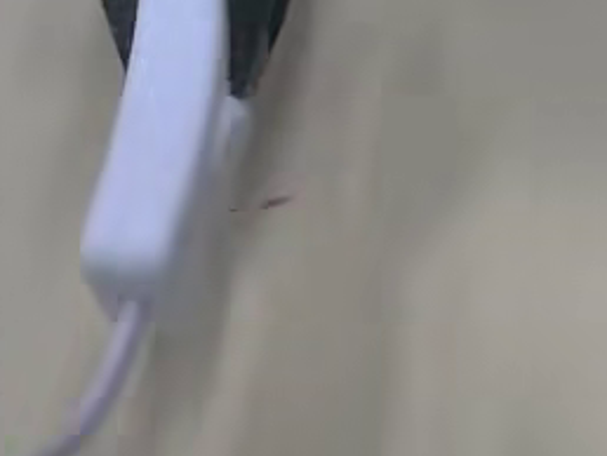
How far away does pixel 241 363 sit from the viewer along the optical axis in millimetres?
188

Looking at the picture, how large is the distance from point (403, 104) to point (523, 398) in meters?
0.079

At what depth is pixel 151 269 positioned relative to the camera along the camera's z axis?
12.8 centimetres

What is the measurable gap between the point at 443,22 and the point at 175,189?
0.123 meters

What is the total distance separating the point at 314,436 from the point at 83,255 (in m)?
0.067

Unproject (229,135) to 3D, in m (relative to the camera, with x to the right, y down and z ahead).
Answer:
(-0.013, -0.015, 0.155)

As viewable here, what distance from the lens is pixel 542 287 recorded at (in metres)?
0.187

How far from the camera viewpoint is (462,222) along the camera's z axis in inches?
7.85

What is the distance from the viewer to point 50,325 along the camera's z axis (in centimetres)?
20.2

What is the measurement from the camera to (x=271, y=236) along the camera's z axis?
0.206 metres

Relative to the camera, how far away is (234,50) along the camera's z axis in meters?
0.162

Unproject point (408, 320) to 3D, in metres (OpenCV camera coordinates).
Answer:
(0.021, 0.019, 0.188)

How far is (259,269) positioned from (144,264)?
74 mm

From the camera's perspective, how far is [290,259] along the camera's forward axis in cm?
20.1

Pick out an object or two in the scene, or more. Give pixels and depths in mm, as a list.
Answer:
- switch (158, 130): 136 mm
